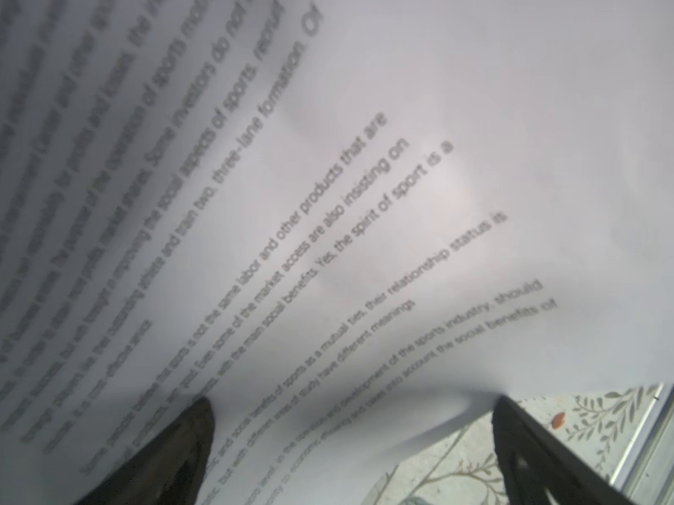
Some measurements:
Of the loose printed sheet at 384,197 and point 219,313, the camera is farther from point 219,313.
From the lens, point 46,205 is about 7.5 centimeters away.
The scene depth at point 121,276 is 8.3 centimeters.
Seen from the camera, point 342,399 lies at a depth of 10.0 centimeters.
Looking at point 49,482 and point 548,473, the camera sits closer to point 548,473.
From the look of it, point 271,288 is 8.4 centimeters from the camera.
Going straight from the loose printed sheet at 384,197 to point 342,399 covers 7.0 centimeters.
